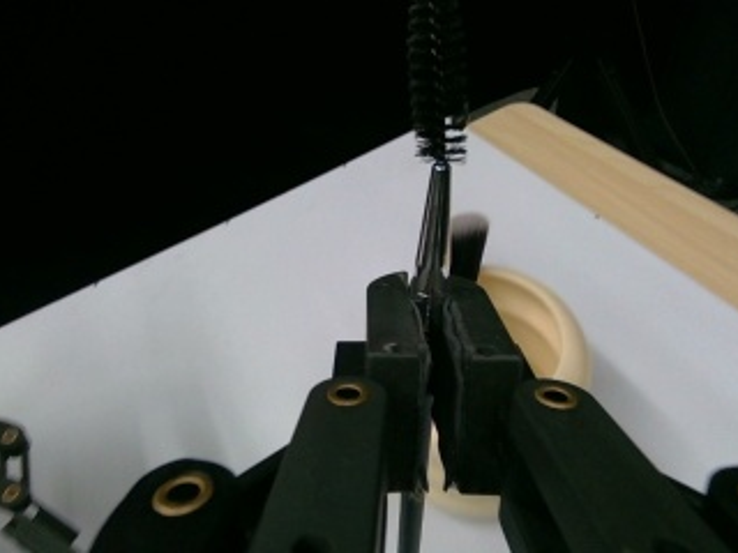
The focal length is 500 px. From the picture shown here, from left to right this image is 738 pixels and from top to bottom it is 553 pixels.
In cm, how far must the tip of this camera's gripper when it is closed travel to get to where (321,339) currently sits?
25.4

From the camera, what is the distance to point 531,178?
0.434 metres

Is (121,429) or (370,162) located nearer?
(121,429)

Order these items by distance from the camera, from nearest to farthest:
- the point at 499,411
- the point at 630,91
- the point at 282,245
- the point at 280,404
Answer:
the point at 499,411 < the point at 280,404 < the point at 282,245 < the point at 630,91

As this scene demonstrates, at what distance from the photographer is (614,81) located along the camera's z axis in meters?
1.278

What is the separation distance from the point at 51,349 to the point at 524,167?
424mm

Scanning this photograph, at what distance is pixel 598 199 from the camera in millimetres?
437

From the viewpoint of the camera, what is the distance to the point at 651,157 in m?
1.336

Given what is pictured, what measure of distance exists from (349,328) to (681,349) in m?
0.214

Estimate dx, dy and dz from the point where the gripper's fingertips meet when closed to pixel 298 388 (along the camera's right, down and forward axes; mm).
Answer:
(-56, 69, 225)

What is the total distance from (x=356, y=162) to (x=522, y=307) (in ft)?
0.945

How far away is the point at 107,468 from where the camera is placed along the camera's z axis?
0.324 metres

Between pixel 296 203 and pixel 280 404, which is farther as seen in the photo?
pixel 296 203

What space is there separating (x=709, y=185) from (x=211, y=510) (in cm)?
154.4

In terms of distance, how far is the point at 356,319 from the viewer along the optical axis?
367mm

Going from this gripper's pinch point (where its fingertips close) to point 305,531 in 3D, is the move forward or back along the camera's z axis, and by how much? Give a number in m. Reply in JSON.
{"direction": "back", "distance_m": 0.066}

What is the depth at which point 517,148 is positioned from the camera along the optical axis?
501mm

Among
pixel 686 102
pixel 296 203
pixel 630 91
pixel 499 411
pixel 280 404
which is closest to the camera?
pixel 499 411

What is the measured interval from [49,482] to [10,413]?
0.075 m

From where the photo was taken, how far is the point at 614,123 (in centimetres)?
135.5

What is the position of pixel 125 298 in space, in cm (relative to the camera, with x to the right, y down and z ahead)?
(-20.5, 1.8, 42.1)

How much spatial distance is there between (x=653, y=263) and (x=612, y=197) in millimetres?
103

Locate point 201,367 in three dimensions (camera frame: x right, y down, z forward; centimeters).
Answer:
(-12.1, 6.6, 36.2)

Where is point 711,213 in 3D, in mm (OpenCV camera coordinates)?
(279, -52, 404)

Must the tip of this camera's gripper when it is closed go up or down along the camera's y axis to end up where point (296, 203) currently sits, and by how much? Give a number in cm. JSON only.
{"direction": "up", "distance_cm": 7.4}

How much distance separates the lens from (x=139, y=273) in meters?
0.439
